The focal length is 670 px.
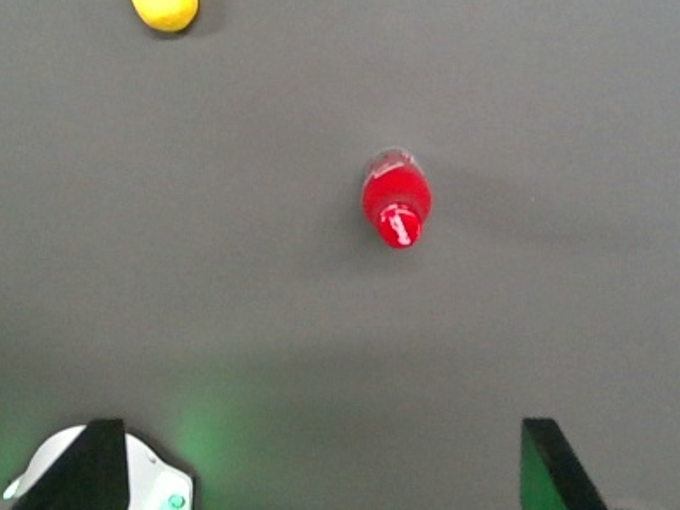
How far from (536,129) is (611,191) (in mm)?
89

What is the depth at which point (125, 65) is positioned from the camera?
22.66 inches

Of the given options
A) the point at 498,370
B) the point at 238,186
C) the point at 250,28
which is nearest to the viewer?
the point at 250,28

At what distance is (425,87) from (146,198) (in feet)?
0.885

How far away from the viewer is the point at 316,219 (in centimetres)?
60.8

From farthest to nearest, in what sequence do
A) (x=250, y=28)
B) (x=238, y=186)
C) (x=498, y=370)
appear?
(x=498, y=370) → (x=238, y=186) → (x=250, y=28)

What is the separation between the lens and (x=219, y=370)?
0.655m

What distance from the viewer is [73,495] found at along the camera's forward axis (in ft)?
0.393

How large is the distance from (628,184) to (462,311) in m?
0.188

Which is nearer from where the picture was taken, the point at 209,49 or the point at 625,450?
the point at 209,49

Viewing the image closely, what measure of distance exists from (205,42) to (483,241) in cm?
30.2

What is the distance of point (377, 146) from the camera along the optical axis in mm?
586

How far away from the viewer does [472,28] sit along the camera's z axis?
55.3 centimetres

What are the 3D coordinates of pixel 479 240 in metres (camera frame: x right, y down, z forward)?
(0.127, -0.014, 0.606)

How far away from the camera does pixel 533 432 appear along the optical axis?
138 millimetres

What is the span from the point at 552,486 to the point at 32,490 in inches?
3.40

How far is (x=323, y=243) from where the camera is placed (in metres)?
0.614

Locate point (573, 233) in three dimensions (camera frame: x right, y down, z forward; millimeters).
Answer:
(212, -20, 600)

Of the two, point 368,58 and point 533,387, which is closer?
point 368,58

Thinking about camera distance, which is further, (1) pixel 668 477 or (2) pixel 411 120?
(1) pixel 668 477

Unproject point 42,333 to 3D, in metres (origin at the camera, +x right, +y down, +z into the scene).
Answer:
(-0.284, 0.074, 0.653)

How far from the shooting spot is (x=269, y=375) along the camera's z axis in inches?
25.75

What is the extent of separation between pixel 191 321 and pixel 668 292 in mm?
446
